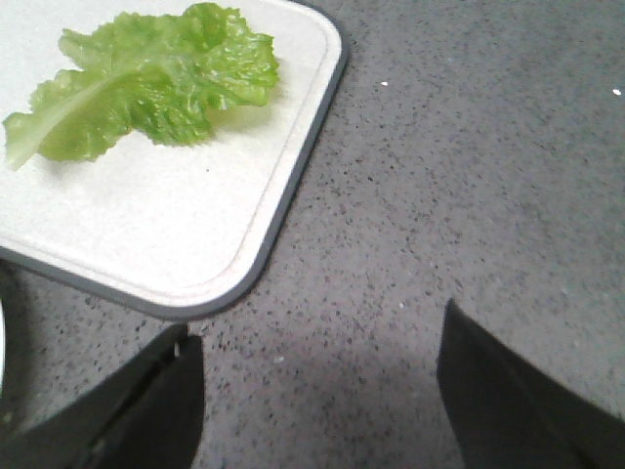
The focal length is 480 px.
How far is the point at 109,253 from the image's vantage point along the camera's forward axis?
247 mm

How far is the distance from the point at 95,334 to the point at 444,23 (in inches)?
12.92

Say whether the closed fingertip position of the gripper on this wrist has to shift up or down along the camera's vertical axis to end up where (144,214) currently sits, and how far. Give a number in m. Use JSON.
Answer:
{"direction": "up", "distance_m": 0.037}

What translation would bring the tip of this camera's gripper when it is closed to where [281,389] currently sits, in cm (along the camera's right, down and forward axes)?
(-1.6, 4.9, 11.7)

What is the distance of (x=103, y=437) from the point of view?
7.0 centimetres

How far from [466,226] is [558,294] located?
0.207 ft

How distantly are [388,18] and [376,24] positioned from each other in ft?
0.04

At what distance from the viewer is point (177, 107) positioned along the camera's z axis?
0.28m

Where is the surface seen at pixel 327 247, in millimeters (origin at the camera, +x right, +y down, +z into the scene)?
(10, 14, 273)

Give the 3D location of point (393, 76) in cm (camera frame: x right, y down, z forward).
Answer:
(5.9, -10.4, 34.2)

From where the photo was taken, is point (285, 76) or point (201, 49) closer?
point (201, 49)

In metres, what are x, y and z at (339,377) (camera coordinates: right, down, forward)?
(0.015, 0.077, 0.240)

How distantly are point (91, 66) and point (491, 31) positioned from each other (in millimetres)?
293

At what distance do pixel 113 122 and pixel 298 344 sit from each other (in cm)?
16.3

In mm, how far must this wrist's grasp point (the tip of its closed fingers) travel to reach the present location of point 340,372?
132

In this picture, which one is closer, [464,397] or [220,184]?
[464,397]

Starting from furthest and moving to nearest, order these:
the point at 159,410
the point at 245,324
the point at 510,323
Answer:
1. the point at 510,323
2. the point at 245,324
3. the point at 159,410

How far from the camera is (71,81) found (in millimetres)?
271

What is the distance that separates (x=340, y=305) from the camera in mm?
258

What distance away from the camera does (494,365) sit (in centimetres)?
8.8

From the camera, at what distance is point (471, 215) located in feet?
0.97

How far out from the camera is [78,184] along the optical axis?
0.26m

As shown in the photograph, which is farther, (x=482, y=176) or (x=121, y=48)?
(x=482, y=176)

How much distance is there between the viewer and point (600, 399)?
253 millimetres

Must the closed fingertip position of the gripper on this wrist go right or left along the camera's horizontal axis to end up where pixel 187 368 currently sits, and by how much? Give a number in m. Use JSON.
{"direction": "left", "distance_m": 0.029}

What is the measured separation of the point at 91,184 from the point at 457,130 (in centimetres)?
23.2

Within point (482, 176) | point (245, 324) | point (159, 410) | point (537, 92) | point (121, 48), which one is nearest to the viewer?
point (159, 410)
